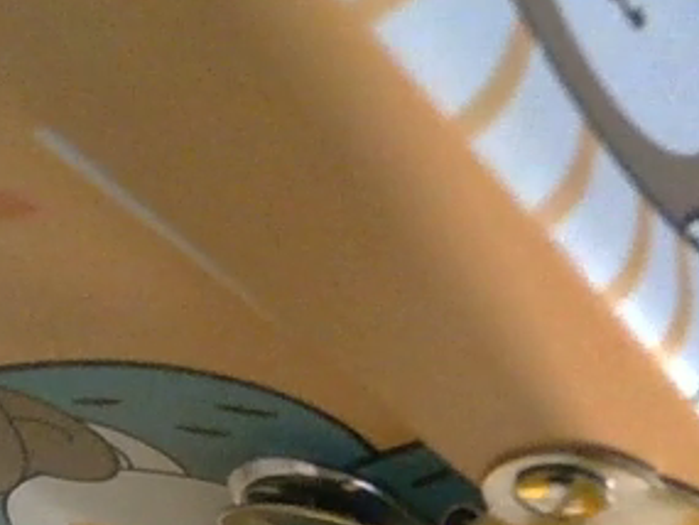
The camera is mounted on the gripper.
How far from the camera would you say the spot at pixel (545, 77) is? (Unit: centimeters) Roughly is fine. Roughly 5 centimeters
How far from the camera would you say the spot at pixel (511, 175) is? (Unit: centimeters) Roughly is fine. Roughly 4 centimeters
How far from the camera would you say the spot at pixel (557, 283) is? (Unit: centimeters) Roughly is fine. Roughly 5 centimeters
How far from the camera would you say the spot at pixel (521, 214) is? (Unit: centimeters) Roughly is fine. Roughly 4 centimeters
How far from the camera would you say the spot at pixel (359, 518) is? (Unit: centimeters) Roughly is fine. Roughly 7 centimeters
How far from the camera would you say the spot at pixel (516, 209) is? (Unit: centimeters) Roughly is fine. Roughly 4 centimeters
